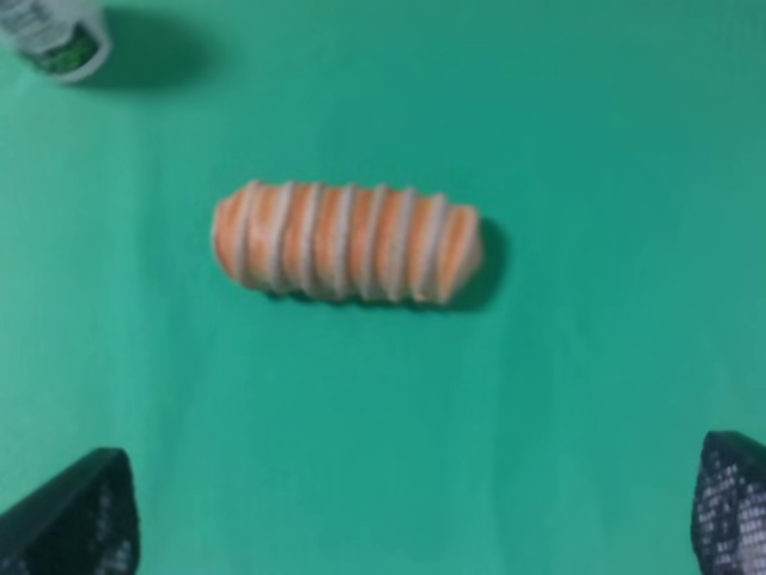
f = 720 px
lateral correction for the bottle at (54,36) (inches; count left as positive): 7.7
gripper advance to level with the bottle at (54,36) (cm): 35.4
